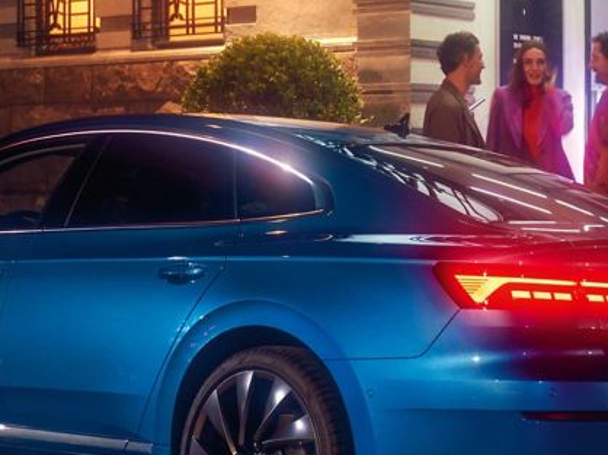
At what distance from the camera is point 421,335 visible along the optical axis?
6593 millimetres

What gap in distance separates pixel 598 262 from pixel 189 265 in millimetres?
1434

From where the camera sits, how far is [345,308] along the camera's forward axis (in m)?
6.79

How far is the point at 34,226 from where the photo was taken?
8139 millimetres

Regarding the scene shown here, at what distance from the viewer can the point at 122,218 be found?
25.8 ft

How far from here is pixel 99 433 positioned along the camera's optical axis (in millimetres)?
7598

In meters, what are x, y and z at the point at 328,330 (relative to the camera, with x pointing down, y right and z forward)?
(0.32, 0.07, 6.81)

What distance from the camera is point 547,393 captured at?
21.3ft

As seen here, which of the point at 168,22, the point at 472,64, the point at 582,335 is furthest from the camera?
the point at 168,22

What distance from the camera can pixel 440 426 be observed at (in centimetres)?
657

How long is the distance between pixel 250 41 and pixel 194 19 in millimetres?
5034

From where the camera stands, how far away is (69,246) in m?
7.88

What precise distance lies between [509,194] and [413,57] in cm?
1079

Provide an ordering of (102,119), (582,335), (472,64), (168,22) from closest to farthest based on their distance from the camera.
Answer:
1. (582,335)
2. (102,119)
3. (472,64)
4. (168,22)

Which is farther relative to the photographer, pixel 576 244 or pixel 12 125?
pixel 12 125

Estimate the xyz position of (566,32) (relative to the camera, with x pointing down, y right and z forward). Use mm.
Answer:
(-1705, 2299, 19599)

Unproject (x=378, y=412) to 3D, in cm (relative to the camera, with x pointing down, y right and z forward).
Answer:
(55, 22, 666)

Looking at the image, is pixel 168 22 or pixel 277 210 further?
pixel 168 22

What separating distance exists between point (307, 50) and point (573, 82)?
4.25 meters

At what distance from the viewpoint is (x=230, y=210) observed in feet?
24.5

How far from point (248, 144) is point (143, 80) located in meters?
13.5

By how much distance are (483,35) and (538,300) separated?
41.0 feet

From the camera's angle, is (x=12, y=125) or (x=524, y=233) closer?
(x=524, y=233)
